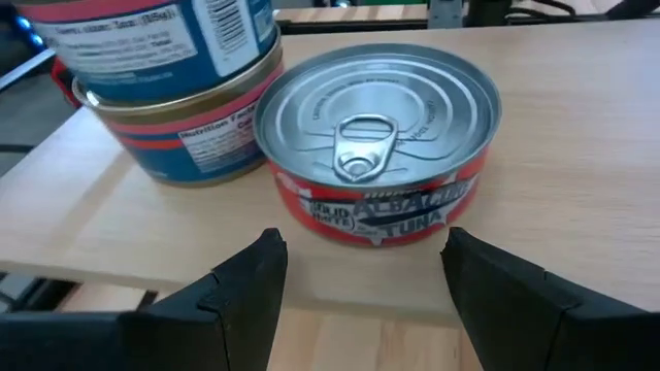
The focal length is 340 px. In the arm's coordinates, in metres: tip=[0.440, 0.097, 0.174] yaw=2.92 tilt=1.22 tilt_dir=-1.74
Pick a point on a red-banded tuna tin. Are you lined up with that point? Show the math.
Red-banded tuna tin: at (378, 155)
Spot straight below the gripper: (363, 247)
Gap right in the picture ≈ 0.008 m
Gap up in the picture ≈ 0.016 m
Picture right, in the arm's axes = (cos(yaw), sin(yaw)) = (cos(2.92), sin(2.92)) = (-0.976, 0.220)
Picture up, in the arm's axes = (-sin(yaw), cos(yaw)) = (-0.220, -0.976)
Move = gap right × picture right + gap up × picture up = 0.008 × (-0.976, 0.220) + 0.016 × (-0.220, -0.976) = (-0.011, -0.014) m
New position = tip + move = (0.440, 0.097) + (-0.011, -0.014) = (0.429, 0.083) m
Length of the move = √((-0.011)² + (-0.014)²) = 0.018 m
Lined up (within 0.02 m)? 0.018 < 0.02, so yes
